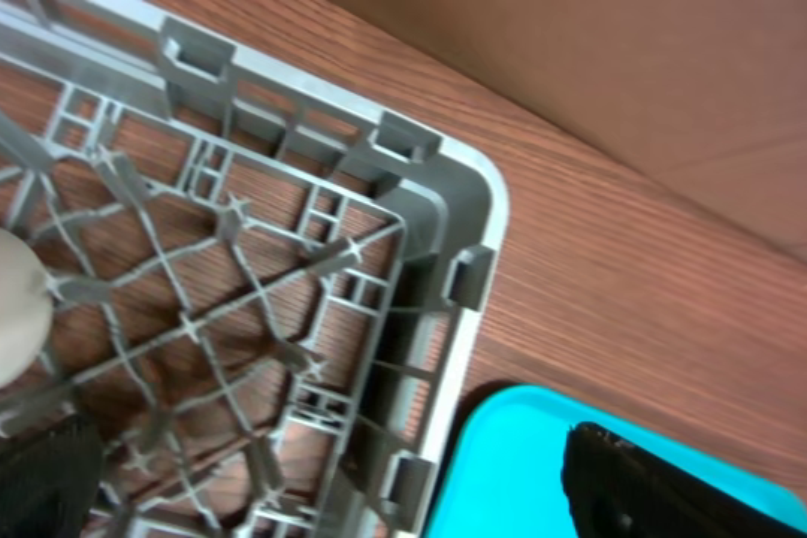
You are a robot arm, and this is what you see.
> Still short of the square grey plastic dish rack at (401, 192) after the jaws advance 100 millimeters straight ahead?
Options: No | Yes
Yes
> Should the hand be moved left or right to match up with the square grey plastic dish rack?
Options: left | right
right
